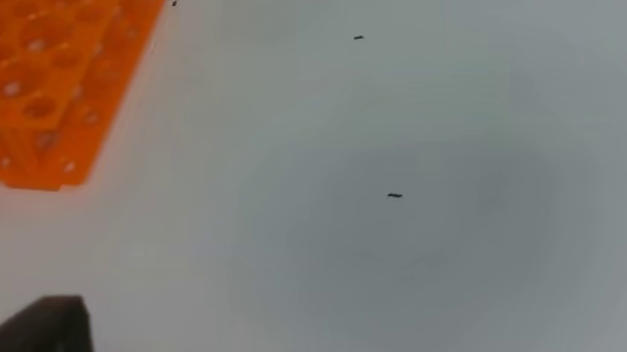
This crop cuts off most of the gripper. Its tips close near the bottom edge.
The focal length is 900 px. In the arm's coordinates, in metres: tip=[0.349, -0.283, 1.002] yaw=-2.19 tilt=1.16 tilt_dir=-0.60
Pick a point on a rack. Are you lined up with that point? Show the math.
Rack: at (8, 66)
Going straight down, the gripper lands: below the image
Error right in the image: about -0.189 m
Error up in the image: about 0.273 m
Image right, in the arm's axes = (cos(yaw), sin(yaw)) = (cos(-2.19), sin(-2.19)) = (-0.580, -0.814)
Image up, in the arm's axes = (-sin(yaw), cos(yaw)) = (0.814, -0.580)
Move = error right * image right + error up * image up = -0.189 * (-0.580, -0.814) + 0.273 * (0.814, -0.580) = (0.332, -0.004) m
Target = tip + move = (0.349, -0.283) + (0.332, -0.004) = (0.681, -0.287) m
Length of the move = sqrt(0.332^2 + (-0.004)^2) = 0.332 m
Lined up (within 0.02 m)? 0.332 >= 0.02, so no
